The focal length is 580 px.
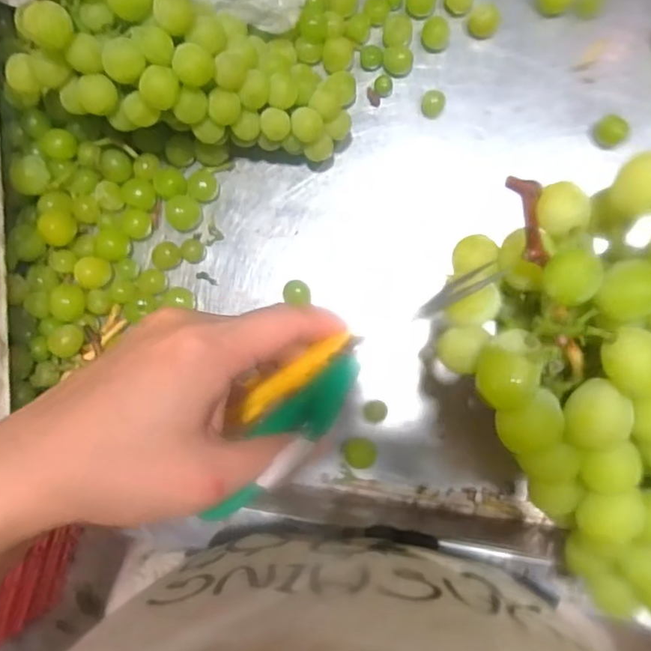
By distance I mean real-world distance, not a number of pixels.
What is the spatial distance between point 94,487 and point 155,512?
22 mm

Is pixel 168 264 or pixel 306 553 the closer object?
pixel 306 553

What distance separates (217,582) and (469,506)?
0.27 meters

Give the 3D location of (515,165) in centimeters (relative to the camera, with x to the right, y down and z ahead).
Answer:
(15.2, -12.8, 45.1)

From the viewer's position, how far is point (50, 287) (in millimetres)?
468

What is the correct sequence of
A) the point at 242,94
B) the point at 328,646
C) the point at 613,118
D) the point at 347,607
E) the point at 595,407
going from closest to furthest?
the point at 328,646, the point at 347,607, the point at 595,407, the point at 242,94, the point at 613,118

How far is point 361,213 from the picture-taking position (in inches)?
18.57

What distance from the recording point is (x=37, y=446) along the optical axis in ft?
0.66

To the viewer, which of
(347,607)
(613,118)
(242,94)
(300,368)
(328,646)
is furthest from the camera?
(613,118)

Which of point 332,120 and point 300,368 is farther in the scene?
point 332,120

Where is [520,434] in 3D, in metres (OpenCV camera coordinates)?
(0.080, 0.045, 0.234)

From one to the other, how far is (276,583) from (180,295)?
306 mm

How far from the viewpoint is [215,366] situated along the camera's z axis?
0.21 m

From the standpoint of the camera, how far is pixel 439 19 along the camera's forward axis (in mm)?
458

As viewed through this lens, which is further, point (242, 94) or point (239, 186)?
point (239, 186)

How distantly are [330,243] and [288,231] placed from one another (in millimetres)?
36

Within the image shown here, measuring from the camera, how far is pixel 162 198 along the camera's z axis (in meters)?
0.48

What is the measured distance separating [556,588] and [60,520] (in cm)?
30.4

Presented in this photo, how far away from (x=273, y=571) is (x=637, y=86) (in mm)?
476

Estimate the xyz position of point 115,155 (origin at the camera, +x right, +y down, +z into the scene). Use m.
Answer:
(-0.168, -0.137, 0.470)

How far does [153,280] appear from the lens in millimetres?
479

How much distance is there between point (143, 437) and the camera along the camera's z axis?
0.676 feet

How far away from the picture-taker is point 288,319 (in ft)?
0.76
